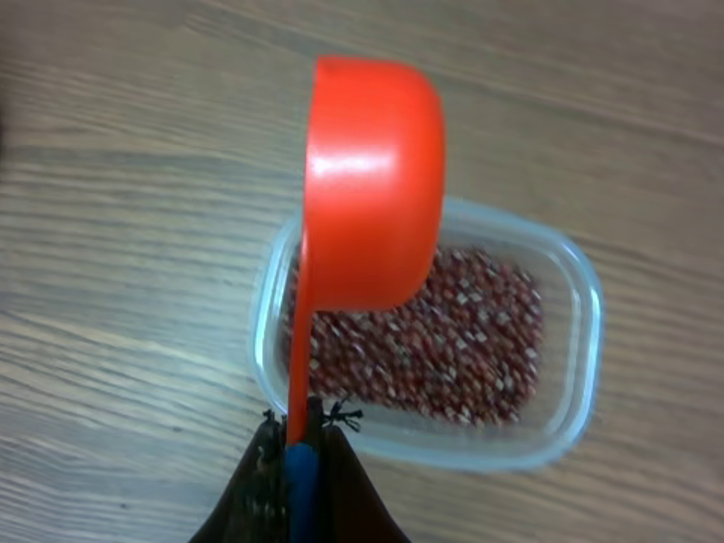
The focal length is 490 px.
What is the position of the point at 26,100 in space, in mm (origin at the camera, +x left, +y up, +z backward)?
(210, 107, -285)

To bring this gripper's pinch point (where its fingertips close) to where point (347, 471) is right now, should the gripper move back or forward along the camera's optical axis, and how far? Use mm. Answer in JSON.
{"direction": "back", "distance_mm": 23}

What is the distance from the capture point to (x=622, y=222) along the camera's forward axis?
32.3 centimetres

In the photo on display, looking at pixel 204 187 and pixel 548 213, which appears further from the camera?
pixel 548 213

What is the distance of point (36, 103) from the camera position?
28.6 centimetres

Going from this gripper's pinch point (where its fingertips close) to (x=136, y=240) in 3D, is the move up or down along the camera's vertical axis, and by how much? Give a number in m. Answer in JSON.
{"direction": "up", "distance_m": 0.053}

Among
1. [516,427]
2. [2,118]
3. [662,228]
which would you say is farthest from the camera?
[662,228]

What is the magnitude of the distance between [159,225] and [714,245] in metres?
0.346

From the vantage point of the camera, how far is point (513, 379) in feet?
0.862

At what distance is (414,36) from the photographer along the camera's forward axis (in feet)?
1.059

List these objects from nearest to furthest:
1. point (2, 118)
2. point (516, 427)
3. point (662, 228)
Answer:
point (516, 427) < point (2, 118) < point (662, 228)

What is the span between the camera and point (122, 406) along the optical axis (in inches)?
10.67

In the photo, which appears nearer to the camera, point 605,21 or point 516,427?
point 516,427

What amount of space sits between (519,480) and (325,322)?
151mm

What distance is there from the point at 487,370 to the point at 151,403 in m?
0.189

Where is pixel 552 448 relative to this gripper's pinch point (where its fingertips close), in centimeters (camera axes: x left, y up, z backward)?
(-9.3, -4.4, -13.1)

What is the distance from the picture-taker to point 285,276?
0.737ft

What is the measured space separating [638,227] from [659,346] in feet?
0.244

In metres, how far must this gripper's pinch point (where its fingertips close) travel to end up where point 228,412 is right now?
0.202

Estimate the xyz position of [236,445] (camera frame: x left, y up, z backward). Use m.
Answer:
(0.073, -0.100, -0.277)

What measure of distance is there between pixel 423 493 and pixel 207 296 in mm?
170

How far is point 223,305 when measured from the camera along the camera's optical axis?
0.286 m

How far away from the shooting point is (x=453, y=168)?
0.315 meters

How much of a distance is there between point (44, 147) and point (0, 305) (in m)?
0.100

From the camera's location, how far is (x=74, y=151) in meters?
0.285

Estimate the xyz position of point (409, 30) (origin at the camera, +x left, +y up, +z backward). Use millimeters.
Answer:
(-30, 157, -323)

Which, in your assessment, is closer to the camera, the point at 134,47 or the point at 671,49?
the point at 134,47
